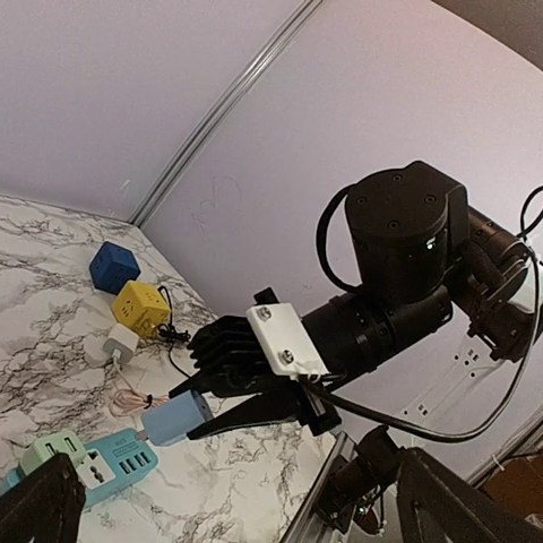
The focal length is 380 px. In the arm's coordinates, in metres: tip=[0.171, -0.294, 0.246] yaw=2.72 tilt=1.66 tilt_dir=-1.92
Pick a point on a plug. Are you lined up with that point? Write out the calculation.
Plug: at (177, 419)
Spot straight below the gripper: below the image
Gap right in the image ≈ 0.023 m
Gap up in the image ≈ 0.136 m
Image right, in the arm's axes = (cos(yaw), sin(yaw)) = (cos(2.72), sin(2.72)) = (-0.912, 0.409)
Image up, in the arm's axes = (-sin(yaw), cos(yaw)) = (-0.409, -0.912)
Move = gap right × image right + gap up × image up = 0.023 × (-0.912, 0.409) + 0.136 × (-0.409, -0.912) = (-0.077, -0.115) m
New position = tip + move = (0.171, -0.294) + (-0.077, -0.115) = (0.094, -0.409) m
Distance to move = √((-0.077)² + (-0.115)²) = 0.138 m
Lined up (within 0.02 m)? 0.138 ≥ 0.02, so no
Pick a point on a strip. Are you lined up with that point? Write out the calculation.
Strip: at (109, 468)
Spot straight below the gripper: below the image
Gap right in the image ≈ 0.019 m
Gap up in the image ≈ 0.159 m
Image right, in the arm's axes = (cos(yaw), sin(yaw)) = (cos(2.72), sin(2.72)) = (-0.912, 0.409)
Image up, in the arm's axes = (-sin(yaw), cos(yaw)) = (-0.409, -0.912)
Move = gap right × image right + gap up × image up = 0.019 × (-0.912, 0.409) + 0.159 × (-0.409, -0.912) = (-0.082, -0.137) m
New position = tip + move = (0.171, -0.294) + (-0.082, -0.137) = (0.089, -0.431) m
Distance to move = √((-0.082)² + (-0.137)²) = 0.160 m
Lined up (within 0.02 m)? 0.160 ≥ 0.02, so no
